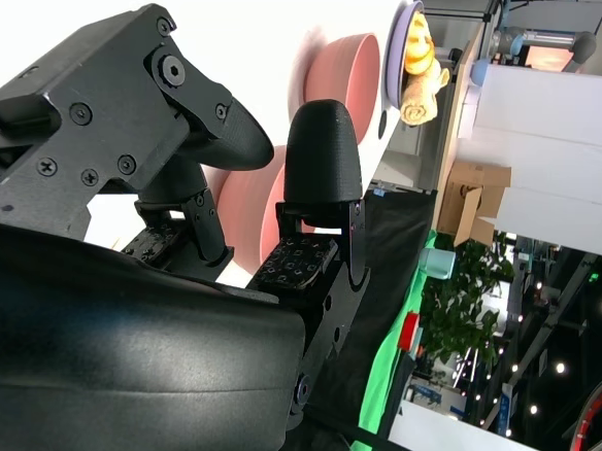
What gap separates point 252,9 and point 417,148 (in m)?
1.70

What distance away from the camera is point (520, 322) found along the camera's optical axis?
5.13 m

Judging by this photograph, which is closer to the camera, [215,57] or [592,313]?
[215,57]

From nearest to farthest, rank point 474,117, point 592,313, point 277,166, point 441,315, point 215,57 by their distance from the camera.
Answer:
1. point 215,57
2. point 277,166
3. point 474,117
4. point 441,315
5. point 592,313

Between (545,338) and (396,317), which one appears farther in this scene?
(545,338)

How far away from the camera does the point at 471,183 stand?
2033 millimetres

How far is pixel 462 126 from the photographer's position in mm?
1967

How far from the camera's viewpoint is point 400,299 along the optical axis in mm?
1043

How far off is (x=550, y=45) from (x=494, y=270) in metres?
2.32

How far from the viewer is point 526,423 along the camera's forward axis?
207.90 inches

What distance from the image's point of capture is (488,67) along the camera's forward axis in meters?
1.77

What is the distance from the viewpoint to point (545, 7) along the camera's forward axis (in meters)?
3.59

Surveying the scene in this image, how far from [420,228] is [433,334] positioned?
3.11m

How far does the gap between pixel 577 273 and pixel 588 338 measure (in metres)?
0.79

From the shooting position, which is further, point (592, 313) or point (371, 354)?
point (592, 313)

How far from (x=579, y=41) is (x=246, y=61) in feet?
8.16

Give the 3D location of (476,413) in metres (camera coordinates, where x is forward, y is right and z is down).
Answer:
(5.353, 2.358, 2.528)

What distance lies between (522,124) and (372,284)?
1.40 m

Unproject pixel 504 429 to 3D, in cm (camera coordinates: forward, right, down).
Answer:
(511.9, 262.2, 264.0)

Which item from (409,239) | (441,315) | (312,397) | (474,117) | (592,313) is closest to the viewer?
(312,397)

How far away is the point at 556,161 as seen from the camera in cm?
196.9

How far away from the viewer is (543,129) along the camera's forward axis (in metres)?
1.91

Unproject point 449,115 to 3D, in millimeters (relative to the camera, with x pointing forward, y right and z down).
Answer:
(1664, 619, -456)
